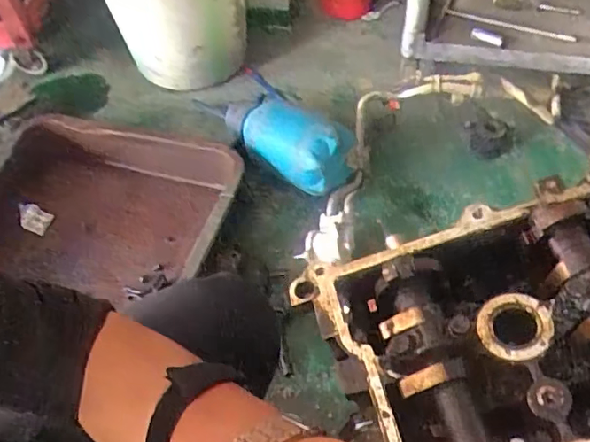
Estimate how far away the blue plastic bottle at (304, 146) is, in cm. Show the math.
Edge pixels: (242, 122), (352, 172)
Actual span ≈ 22.1 cm
Span in the image = sqrt((352 - 242)^2 + (172 - 122)^2) = 121 px
Focal length ≈ 540 px
Distance from the camera = focal length * actual span / span in the image = 540 * 22.1 / 121 = 98.6 cm
